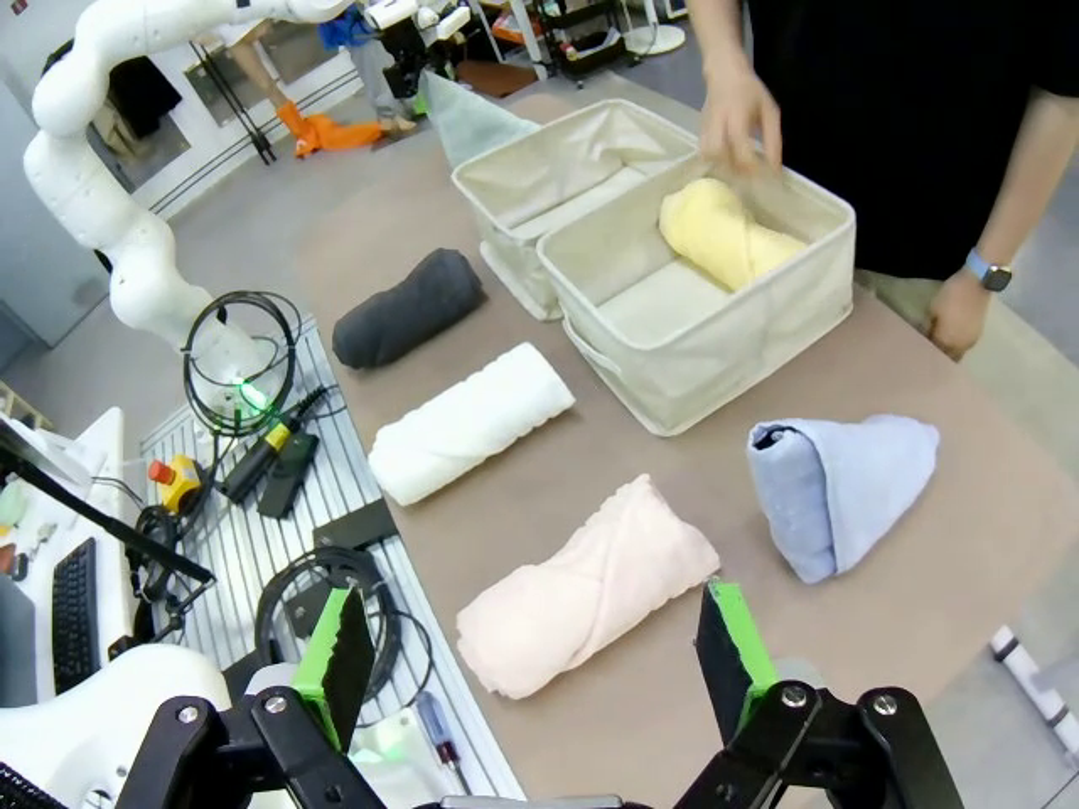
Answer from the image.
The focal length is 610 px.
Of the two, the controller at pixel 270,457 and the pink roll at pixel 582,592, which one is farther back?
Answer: Depth comparison of the controller at pixel 270,457 and the pink roll at pixel 582,592: the farther is the controller.
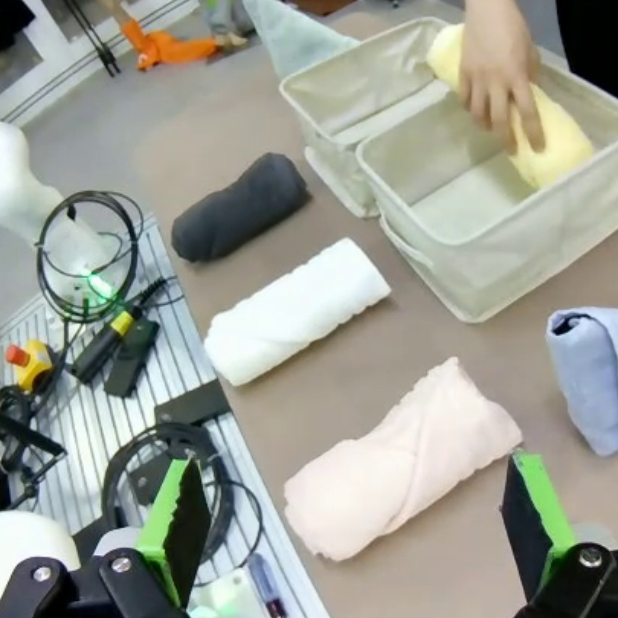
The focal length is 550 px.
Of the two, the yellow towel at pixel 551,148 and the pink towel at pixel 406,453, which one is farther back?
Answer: Depth comparison of the yellow towel at pixel 551,148 and the pink towel at pixel 406,453: the farther is the yellow towel.
